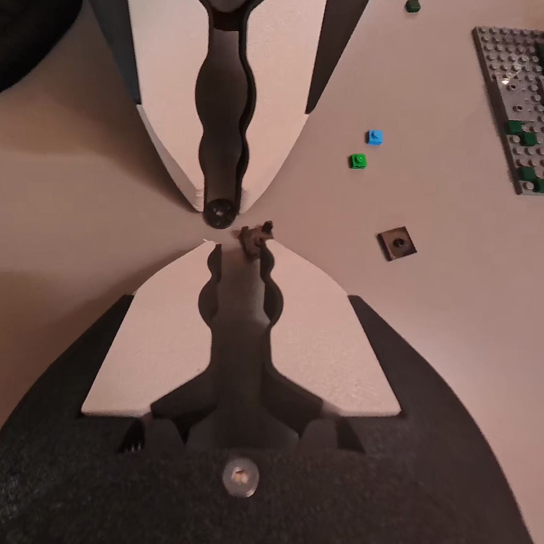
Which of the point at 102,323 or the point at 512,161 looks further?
the point at 512,161

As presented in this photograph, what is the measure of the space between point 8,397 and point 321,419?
5.44 inches

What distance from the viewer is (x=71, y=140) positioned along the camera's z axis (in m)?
0.15

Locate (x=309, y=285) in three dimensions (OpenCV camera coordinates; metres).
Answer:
(0.011, 0.004, 0.101)

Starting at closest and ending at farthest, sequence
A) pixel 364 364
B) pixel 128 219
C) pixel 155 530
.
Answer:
1. pixel 155 530
2. pixel 364 364
3. pixel 128 219

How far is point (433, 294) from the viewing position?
6.81 inches

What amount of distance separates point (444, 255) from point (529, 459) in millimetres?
104

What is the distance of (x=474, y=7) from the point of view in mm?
234

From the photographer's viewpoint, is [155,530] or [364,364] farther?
[364,364]

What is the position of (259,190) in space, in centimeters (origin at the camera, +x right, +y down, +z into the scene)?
(-0.7, -4.0, 14.6)

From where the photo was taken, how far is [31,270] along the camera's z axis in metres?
0.13

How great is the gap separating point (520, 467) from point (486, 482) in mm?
141

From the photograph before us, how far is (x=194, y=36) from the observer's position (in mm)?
101

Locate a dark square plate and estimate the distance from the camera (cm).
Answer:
(396,243), 17.1 cm

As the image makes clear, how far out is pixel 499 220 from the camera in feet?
0.63

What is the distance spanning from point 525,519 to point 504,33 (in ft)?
0.96

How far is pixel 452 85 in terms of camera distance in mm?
212

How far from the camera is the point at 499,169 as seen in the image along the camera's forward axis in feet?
0.66
